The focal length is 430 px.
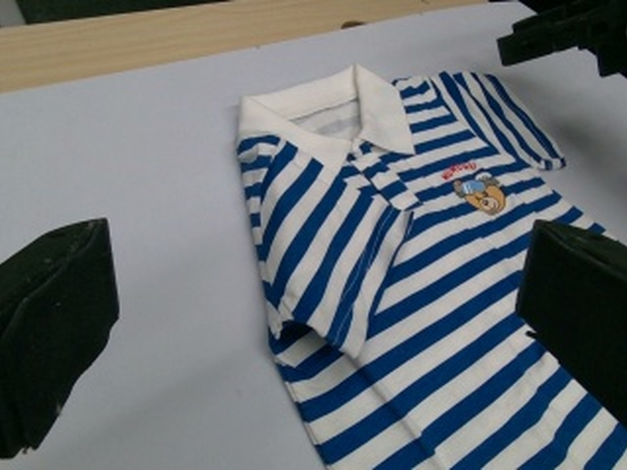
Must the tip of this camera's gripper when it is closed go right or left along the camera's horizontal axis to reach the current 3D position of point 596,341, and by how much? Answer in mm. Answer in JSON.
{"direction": "right", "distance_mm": 46}

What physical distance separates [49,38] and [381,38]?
281 millimetres

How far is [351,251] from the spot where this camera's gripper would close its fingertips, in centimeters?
13.4

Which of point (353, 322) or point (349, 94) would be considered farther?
point (349, 94)

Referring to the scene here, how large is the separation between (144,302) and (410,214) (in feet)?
0.55

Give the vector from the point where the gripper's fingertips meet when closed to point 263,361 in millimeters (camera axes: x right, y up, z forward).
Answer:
(-27, -53, 88)

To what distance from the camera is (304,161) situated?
10.46 inches

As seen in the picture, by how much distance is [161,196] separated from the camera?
23.9 centimetres

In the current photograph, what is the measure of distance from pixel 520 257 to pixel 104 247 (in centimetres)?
27.0

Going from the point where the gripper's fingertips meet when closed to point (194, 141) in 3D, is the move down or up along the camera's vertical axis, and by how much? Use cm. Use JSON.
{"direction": "up", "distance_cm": 6.7}

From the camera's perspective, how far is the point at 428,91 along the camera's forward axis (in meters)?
0.36

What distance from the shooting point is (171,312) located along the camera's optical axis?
20.3 cm

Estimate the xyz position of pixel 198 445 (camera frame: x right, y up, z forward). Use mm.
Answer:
(-48, -88, 174)

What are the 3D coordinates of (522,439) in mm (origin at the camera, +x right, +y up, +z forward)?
(103, -101, 214)

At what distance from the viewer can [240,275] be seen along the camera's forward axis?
0.737ft

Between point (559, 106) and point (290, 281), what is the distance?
353 millimetres

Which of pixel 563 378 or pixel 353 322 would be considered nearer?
pixel 353 322

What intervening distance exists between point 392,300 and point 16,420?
20.3cm

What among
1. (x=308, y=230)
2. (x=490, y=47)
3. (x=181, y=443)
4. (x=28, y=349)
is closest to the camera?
(x=28, y=349)

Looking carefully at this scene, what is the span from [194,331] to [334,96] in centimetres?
20.6

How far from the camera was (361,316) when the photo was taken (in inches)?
8.57

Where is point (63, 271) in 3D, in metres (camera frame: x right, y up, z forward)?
(-0.042, -0.006, 0.069)

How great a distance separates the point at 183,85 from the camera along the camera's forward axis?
0.972 feet

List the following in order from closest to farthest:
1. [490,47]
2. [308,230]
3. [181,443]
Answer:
[181,443]
[308,230]
[490,47]

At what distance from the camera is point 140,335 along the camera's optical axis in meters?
0.19

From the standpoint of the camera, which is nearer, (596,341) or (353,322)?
(596,341)

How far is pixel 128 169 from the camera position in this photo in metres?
0.24
